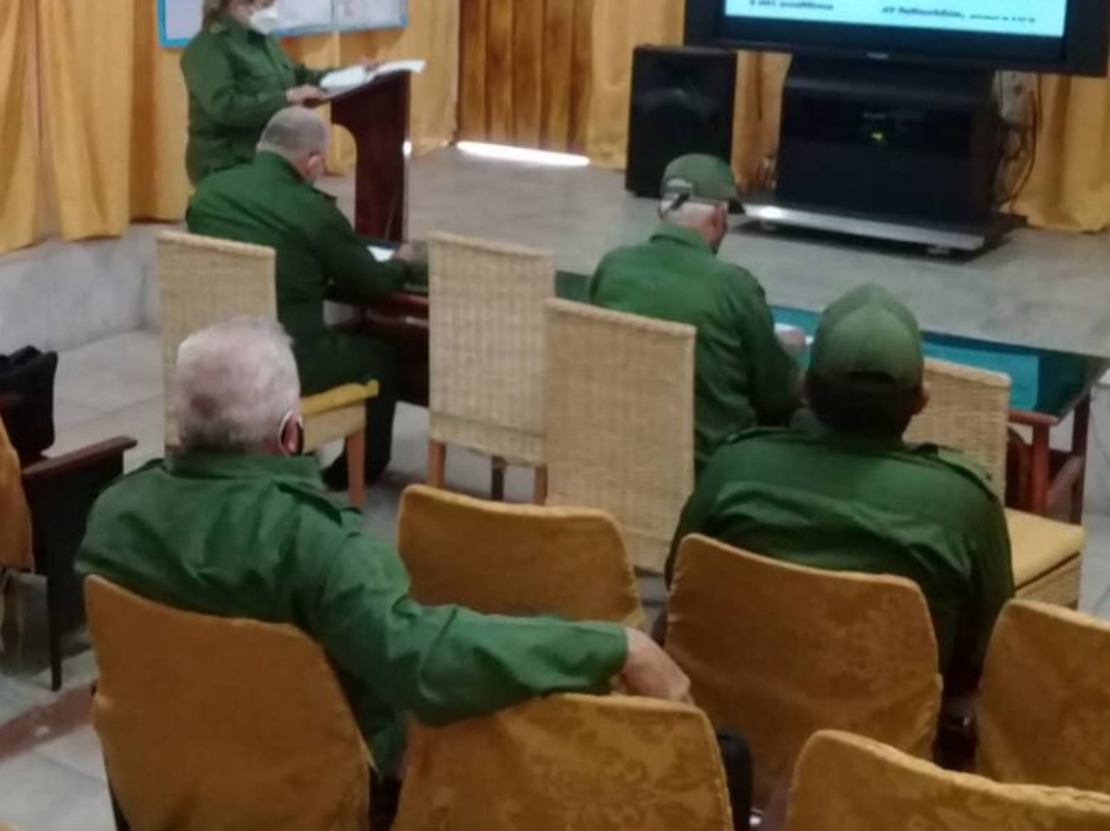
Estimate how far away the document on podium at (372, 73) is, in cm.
506.6
